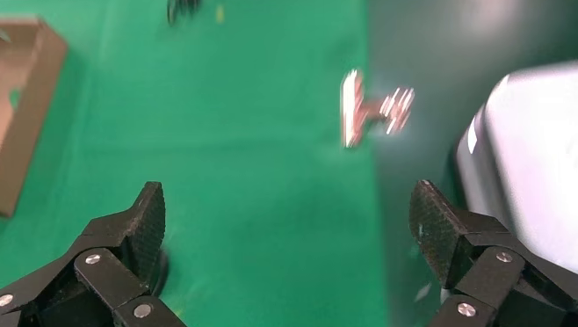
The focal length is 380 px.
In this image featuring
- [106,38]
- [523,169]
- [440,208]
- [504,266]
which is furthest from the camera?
[106,38]

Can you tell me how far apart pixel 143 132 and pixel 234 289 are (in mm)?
204

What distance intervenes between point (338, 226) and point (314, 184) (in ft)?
0.156

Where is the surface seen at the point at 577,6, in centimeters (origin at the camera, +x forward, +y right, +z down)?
(39.5, 28.2, -15.4)

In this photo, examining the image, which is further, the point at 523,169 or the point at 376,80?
the point at 376,80

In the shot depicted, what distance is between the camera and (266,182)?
0.390 meters

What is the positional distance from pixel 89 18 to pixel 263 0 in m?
0.239

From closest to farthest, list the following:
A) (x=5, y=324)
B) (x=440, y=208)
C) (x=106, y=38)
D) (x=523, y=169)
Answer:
(x=5, y=324)
(x=440, y=208)
(x=523, y=169)
(x=106, y=38)

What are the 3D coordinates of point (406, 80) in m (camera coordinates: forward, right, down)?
(0.401, 0.119, -0.085)

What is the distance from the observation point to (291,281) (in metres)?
0.357

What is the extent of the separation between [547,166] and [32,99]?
0.507 metres

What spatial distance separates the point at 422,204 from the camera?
5.94 inches

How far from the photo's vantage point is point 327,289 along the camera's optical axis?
0.351 m

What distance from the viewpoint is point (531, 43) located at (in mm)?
392

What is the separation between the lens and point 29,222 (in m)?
0.416

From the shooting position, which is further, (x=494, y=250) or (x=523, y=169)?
(x=523, y=169)

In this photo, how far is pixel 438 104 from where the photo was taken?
388mm

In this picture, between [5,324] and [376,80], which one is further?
[376,80]

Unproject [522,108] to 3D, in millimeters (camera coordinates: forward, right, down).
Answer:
(266, 156, -37)

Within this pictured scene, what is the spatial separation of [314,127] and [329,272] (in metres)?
0.146

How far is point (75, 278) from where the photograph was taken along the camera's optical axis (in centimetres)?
10.1

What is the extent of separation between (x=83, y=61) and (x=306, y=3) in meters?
0.288

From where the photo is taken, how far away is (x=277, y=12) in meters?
0.447
